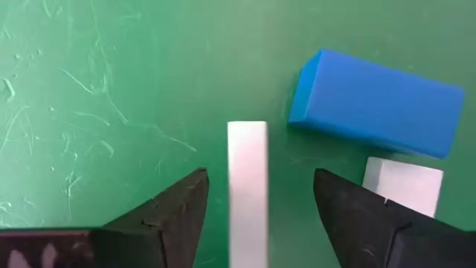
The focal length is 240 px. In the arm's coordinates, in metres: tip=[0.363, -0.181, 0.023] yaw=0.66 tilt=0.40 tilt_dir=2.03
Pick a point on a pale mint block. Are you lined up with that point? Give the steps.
Pale mint block: pixel (247, 195)
Spot straight below the gripper: (262, 178)
Gap right in the image ~ -0.009 m
Gap up in the image ~ -0.006 m
Image right, in the arm's axes = (cos(yaw), sin(yaw)) = (cos(0.66), sin(0.66)) = (0.790, 0.613)
Image up, in the arm's axes = (-sin(yaw), cos(yaw)) = (-0.613, 0.790)
Move = gap right * image right + gap up * image up = -0.009 * (0.790, 0.613) + (-0.006) * (-0.613, 0.790) = (-0.003, -0.010) m
Target = tip + move = (0.363, -0.181) + (-0.003, -0.010) = (0.360, -0.191) m
Length of the move = sqrt((-0.003)**2 + (-0.010)**2) = 0.010 m
Lined up (within 0.02 m)? 0.010 < 0.02, so yes
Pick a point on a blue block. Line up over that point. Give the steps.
Blue block: pixel (375, 100)
Spot straight below the gripper: (262, 178)
Gap right in the image ~ 0.038 m
Gap up in the image ~ 0.030 m
Image right, in the arm's axes = (cos(yaw), sin(yaw)) = (cos(0.66), sin(0.66)) = (0.790, 0.613)
Image up, in the arm's axes = (-sin(yaw), cos(yaw)) = (-0.613, 0.790)
Move = gap right * image right + gap up * image up = 0.038 * (0.790, 0.613) + 0.030 * (-0.613, 0.790) = (0.012, 0.047) m
Target = tip + move = (0.363, -0.181) + (0.012, 0.047) = (0.375, -0.134) m
Length of the move = sqrt(0.012**2 + 0.047**2) = 0.049 m
Lined up to begin with (within 0.02 m)? 0.049 >= 0.02, so no
